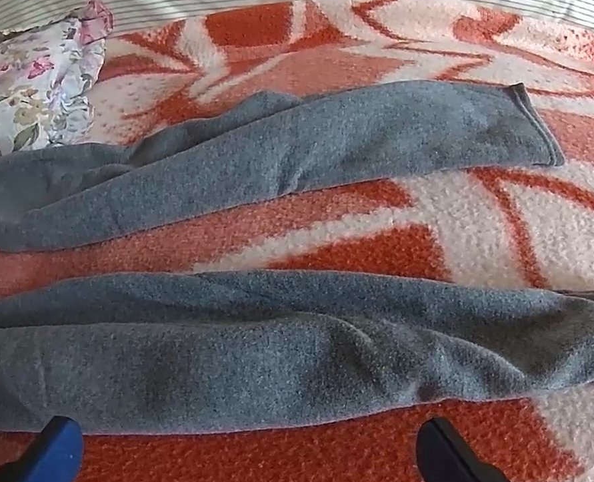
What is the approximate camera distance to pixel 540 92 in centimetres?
36.7

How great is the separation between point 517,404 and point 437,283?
72 millimetres

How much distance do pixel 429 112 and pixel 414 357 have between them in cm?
22.5

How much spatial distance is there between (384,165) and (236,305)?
15.0cm

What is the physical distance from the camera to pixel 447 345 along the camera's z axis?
15.8 cm

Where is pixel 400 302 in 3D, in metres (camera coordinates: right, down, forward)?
(0.050, 0.028, 0.192)

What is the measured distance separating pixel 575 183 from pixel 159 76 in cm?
51.9

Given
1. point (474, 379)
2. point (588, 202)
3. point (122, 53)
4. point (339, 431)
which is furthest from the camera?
point (122, 53)

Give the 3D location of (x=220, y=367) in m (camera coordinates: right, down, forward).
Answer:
(-0.033, 0.055, 0.172)

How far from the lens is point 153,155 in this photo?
354mm

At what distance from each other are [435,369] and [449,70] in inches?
14.43

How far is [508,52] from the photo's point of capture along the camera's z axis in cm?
45.5

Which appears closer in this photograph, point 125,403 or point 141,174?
point 125,403

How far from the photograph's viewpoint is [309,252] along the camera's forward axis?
25.9 centimetres

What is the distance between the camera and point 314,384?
0.551ft

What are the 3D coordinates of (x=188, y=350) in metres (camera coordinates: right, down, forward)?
(-0.049, 0.050, 0.178)

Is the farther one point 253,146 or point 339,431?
point 253,146

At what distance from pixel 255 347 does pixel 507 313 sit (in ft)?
0.397

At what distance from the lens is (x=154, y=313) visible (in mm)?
220

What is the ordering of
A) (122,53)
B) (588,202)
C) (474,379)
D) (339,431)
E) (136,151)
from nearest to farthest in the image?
(474,379)
(339,431)
(588,202)
(136,151)
(122,53)

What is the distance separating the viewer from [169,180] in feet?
0.936

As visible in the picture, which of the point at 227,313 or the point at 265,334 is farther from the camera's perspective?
the point at 227,313

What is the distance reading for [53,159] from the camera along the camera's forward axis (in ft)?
1.293
